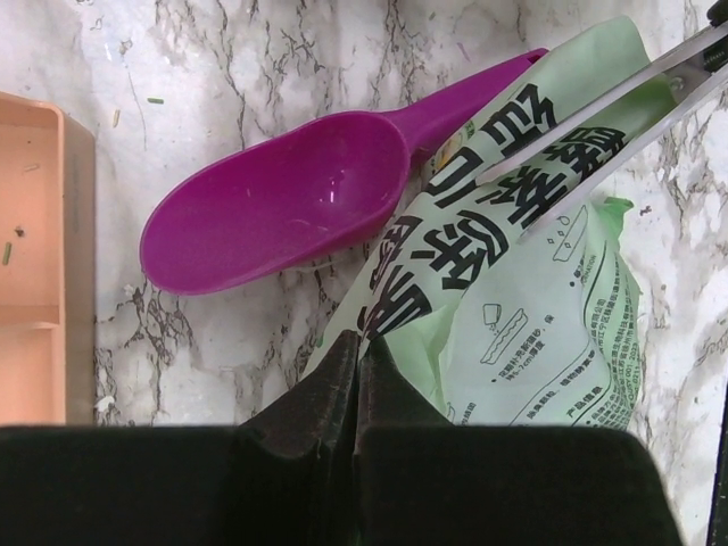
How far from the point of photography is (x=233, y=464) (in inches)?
1.34

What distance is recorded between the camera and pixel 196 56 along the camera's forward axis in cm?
23.7

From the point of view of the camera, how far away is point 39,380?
0.683ft

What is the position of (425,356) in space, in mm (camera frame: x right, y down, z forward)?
(20, 26, 154)

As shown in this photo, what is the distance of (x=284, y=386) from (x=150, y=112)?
0.149m

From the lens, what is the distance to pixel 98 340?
23.6cm

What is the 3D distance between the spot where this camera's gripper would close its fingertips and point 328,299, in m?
0.114

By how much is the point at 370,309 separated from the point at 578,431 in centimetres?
10.1

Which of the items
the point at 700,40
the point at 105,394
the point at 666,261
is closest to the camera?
the point at 700,40

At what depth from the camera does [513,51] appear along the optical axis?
0.278 metres

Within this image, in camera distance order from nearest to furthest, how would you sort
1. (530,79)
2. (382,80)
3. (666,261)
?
1. (530,79)
2. (382,80)
3. (666,261)

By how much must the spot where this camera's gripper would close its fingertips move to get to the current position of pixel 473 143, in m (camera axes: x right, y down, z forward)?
(0.035, -0.060, 0.002)

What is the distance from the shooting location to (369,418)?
82mm

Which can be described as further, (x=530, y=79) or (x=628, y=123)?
(x=530, y=79)

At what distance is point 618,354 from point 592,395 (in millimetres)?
26

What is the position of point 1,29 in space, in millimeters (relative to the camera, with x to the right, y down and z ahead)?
(-155, -105, 218)

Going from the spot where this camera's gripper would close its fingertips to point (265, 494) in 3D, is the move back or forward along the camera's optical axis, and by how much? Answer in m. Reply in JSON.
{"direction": "back", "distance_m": 0.107}

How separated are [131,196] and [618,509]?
24.5cm

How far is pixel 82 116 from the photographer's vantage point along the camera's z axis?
0.746 feet

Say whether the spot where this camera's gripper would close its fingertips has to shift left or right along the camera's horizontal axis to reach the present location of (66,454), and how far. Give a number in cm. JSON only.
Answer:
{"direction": "left", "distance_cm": 2.0}

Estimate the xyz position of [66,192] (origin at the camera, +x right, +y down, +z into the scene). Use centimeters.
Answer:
(-11.4, -3.1, 19.3)

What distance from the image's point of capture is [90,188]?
223 mm

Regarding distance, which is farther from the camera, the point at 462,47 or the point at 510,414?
the point at 462,47

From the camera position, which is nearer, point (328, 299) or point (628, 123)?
point (628, 123)

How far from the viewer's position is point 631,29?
16.4 cm

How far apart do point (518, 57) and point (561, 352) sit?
0.533ft

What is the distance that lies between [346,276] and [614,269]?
13.0 centimetres
